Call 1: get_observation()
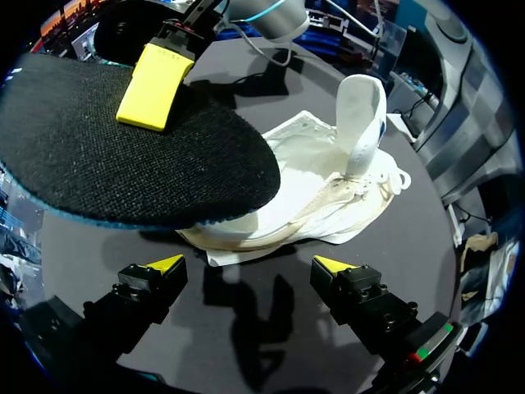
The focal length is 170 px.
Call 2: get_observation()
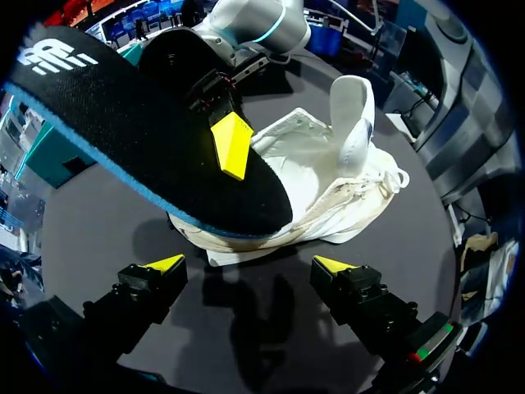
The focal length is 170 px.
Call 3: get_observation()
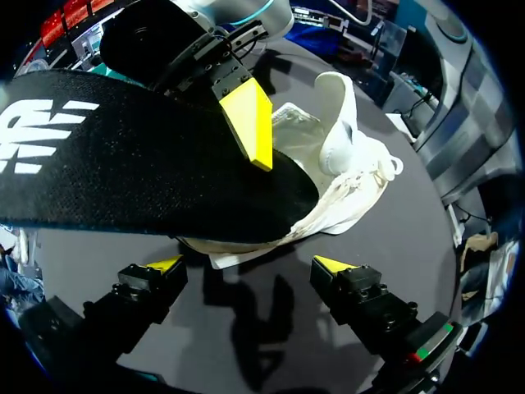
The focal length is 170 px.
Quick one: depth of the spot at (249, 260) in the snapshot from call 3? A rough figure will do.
19 cm

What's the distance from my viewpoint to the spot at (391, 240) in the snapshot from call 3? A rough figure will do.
19 cm

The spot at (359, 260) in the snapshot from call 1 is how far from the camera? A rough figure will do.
19 cm

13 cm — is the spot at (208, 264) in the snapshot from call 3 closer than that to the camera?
no

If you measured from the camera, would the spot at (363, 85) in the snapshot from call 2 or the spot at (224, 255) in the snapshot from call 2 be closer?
the spot at (363, 85) in the snapshot from call 2

